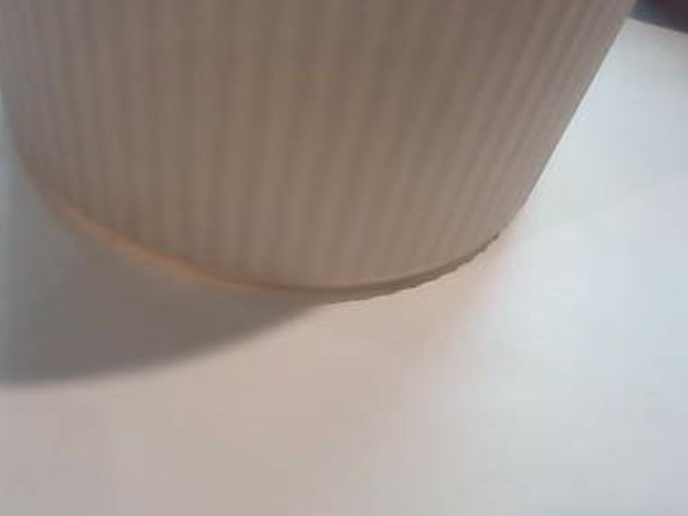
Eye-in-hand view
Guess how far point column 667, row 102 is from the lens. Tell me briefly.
368 millimeters.
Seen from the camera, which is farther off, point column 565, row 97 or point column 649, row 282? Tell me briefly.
It's point column 649, row 282.
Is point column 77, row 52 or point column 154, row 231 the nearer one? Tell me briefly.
Point column 77, row 52 is closer.
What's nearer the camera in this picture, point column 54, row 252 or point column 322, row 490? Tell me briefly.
Going with point column 322, row 490.
